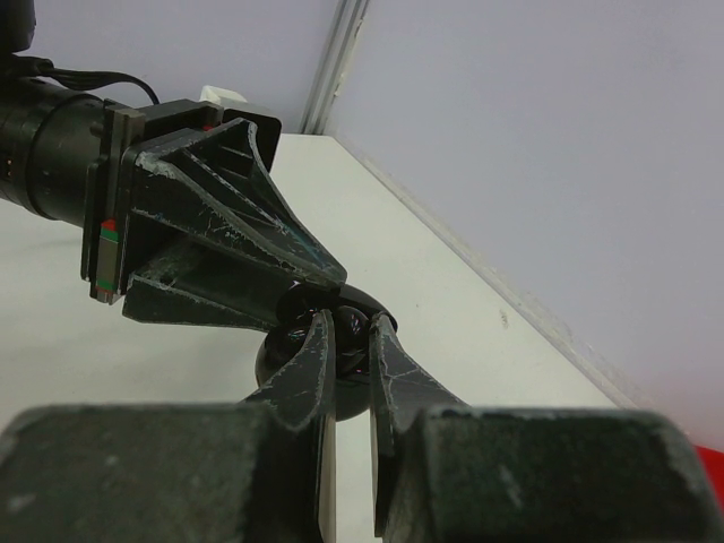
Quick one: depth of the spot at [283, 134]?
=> 723 millimetres.
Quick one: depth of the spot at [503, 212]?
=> 571 millimetres.
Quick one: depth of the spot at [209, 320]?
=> 172 millimetres.
